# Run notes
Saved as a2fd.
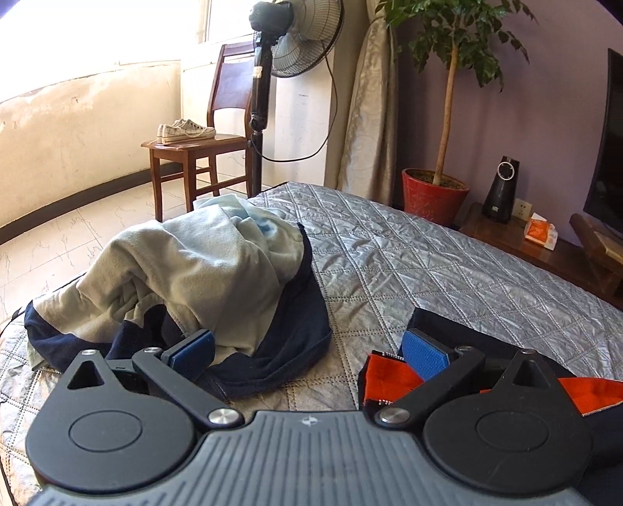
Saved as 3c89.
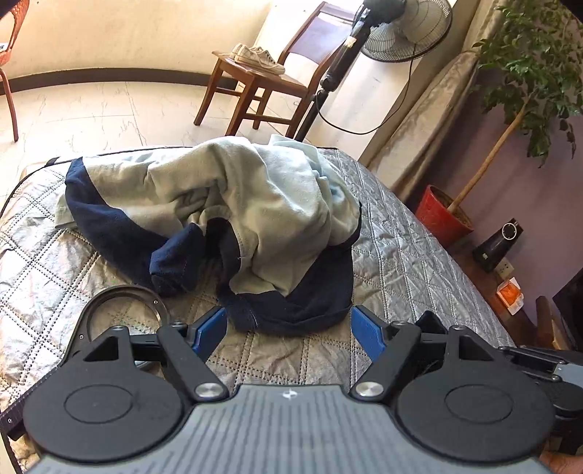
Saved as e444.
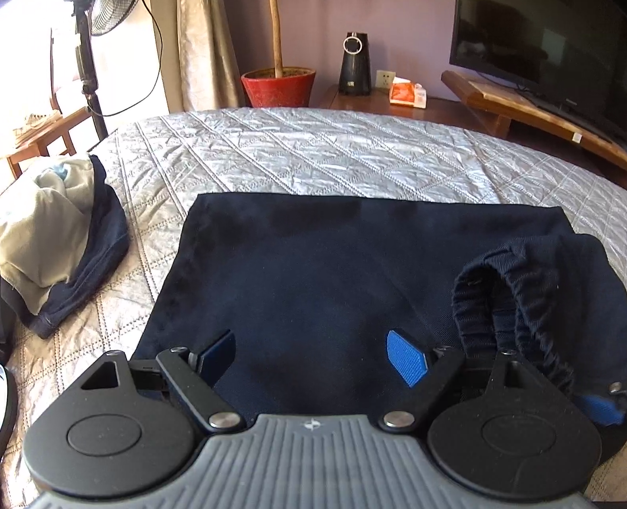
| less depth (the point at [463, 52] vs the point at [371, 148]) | the point at [371, 148] |
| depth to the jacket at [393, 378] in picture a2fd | 0.178 m |
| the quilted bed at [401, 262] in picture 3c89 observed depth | 0.348 m |
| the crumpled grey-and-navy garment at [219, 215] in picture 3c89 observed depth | 0.202 m |
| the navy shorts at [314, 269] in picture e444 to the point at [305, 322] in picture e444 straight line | 0.037 m |
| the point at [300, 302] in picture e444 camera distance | 0.169 m |
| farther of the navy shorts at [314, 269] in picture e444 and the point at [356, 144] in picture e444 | the point at [356, 144] in picture e444 |
